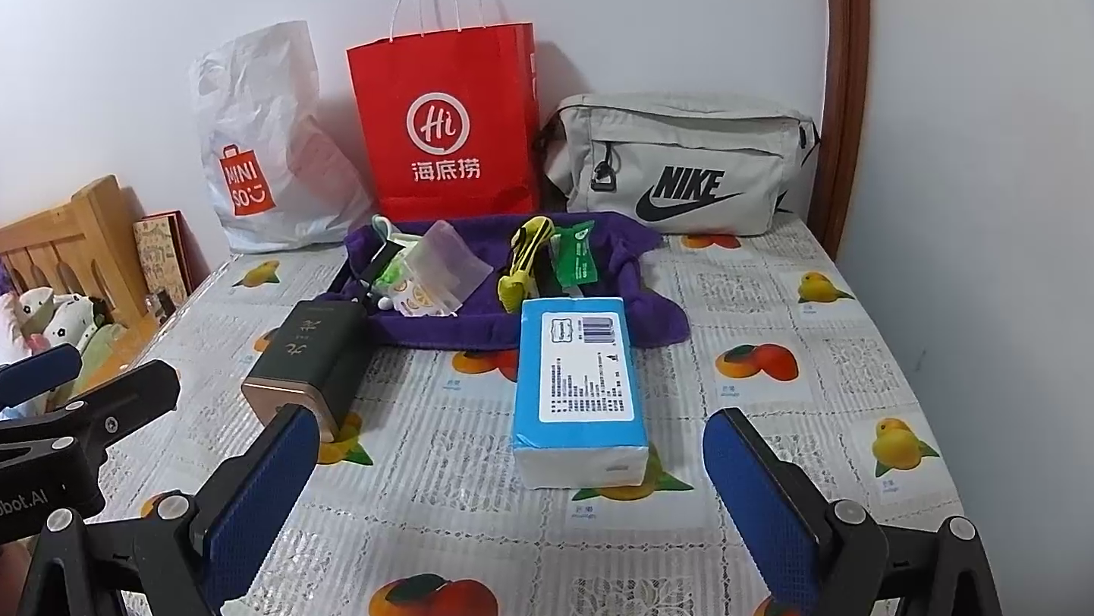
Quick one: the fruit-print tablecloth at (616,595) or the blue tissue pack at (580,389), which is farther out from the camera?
The blue tissue pack
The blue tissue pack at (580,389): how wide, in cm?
About 8.8 centimeters
